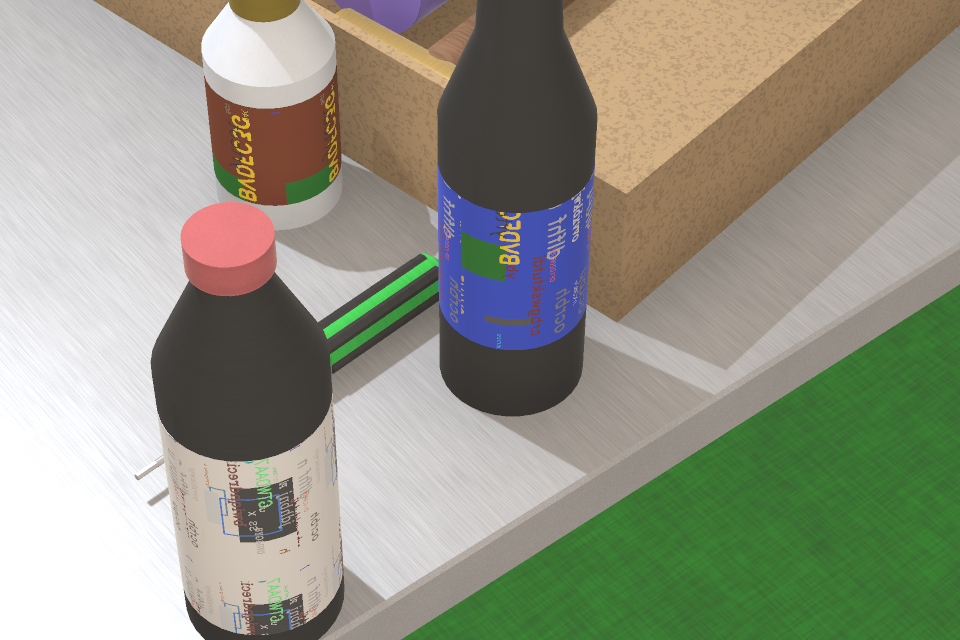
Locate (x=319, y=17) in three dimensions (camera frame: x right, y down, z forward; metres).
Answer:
(-0.068, -0.128, 0.951)

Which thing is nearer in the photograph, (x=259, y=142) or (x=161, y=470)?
(x=161, y=470)

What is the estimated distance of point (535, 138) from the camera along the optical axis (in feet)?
2.669

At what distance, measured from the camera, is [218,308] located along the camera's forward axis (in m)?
0.724

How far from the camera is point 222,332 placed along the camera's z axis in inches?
28.60

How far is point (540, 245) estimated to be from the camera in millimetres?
849

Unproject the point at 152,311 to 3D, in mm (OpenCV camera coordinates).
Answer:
(-140, -4, 958)

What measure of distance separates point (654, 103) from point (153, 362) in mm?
369

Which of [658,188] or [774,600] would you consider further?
[774,600]

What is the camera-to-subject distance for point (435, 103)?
0.955 metres

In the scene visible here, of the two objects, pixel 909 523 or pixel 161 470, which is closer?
pixel 161 470

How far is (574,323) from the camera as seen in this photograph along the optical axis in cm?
89.6

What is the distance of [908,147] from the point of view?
3.388ft

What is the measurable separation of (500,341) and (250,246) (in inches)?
7.60

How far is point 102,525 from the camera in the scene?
87.8 cm

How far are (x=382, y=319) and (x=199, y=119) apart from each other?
170mm

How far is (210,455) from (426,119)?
260mm

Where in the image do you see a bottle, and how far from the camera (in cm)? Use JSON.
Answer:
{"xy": [248, 438], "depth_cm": 74.4}
